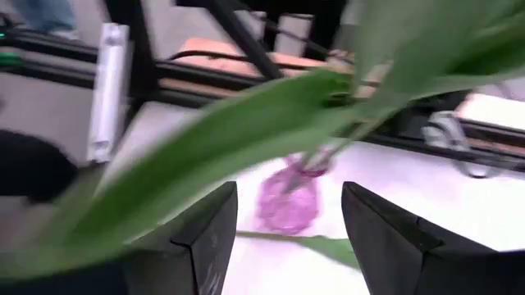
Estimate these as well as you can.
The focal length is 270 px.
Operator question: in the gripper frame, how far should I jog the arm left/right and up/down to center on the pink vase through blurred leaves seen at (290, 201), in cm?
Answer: 1.2 cm to the right, then 7.5 cm down.
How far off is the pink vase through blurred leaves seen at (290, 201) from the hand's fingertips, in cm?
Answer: Around 13.6 cm.
